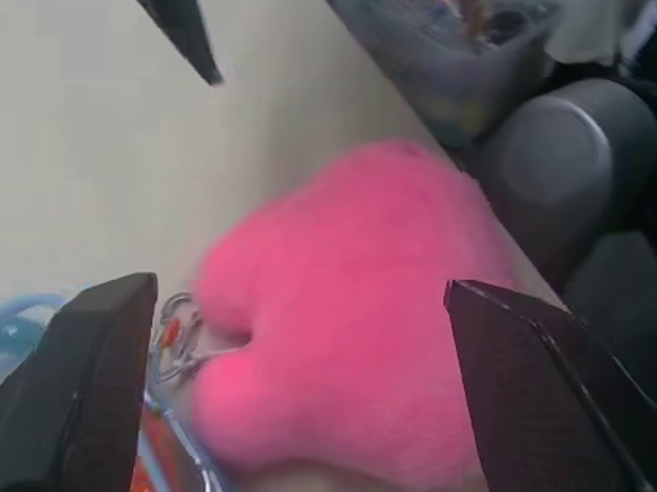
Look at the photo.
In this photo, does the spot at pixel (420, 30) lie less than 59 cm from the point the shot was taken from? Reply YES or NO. NO.
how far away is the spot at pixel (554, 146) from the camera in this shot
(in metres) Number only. 0.388
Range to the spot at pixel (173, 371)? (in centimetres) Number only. 19.0
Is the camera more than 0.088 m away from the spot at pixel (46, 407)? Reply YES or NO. NO.
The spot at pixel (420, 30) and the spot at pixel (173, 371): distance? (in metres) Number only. 0.801
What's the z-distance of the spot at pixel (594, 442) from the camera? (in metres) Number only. 0.066
